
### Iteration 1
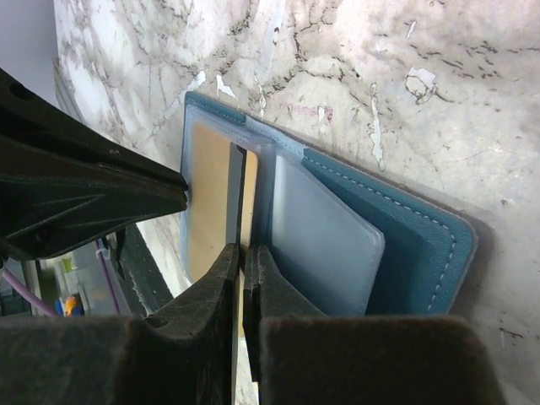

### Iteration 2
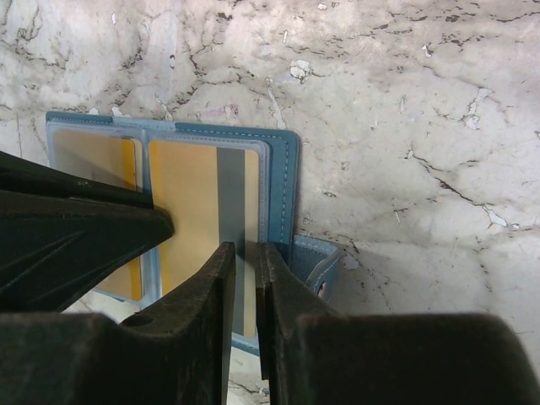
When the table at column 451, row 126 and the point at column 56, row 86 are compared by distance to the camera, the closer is the table at column 451, row 126.
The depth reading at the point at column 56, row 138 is 7.4 inches.
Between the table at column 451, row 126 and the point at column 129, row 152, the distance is 5.3 inches.
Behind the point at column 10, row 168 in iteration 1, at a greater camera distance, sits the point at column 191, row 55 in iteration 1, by 2.1 inches.
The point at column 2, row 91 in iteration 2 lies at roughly 9.0 inches from the camera.
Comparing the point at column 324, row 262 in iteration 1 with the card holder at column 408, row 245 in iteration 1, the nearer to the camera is the card holder at column 408, row 245 in iteration 1.
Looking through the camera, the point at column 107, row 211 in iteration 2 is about 5.8 inches away.
